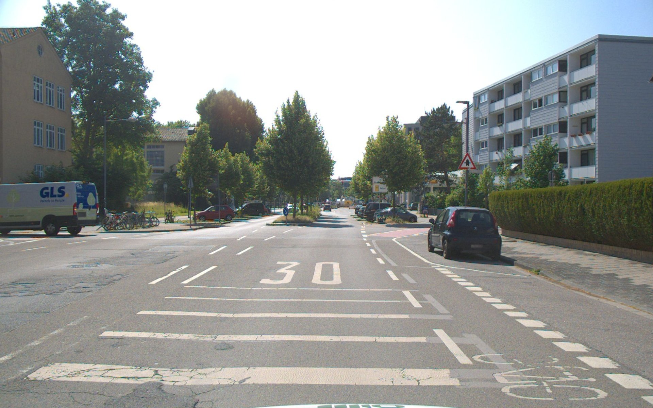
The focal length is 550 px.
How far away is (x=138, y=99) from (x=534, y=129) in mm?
39032

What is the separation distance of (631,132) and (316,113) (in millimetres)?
25914

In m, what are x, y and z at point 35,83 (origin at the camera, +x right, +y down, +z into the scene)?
(-25.02, -9.41, 46.37)

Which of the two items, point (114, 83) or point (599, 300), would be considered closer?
point (599, 300)

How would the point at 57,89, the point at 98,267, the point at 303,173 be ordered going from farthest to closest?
1. the point at 57,89
2. the point at 303,173
3. the point at 98,267

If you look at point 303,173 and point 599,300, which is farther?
point 303,173

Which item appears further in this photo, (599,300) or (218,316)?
(599,300)

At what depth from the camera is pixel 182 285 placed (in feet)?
33.3

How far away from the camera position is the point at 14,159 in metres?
43.1

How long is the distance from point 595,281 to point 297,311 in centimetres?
682

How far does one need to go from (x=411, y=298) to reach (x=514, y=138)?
55.4 m

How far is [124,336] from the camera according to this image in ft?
20.6

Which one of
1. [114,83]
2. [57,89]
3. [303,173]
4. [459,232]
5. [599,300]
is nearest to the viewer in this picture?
[599,300]

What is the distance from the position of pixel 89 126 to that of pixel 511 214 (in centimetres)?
4604

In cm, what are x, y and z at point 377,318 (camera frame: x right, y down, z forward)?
(61, 152, 740)

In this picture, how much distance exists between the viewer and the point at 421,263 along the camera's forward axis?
14.4 metres

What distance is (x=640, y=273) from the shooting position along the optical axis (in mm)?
11955

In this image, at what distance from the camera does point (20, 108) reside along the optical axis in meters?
44.0

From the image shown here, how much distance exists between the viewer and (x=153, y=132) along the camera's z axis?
55.9 meters

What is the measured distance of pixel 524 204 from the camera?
2121 cm

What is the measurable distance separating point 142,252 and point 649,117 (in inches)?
1712

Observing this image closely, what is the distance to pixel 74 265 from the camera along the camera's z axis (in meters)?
13.7

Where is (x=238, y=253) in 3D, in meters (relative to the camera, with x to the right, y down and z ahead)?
(-2.79, 1.52, 16.47)
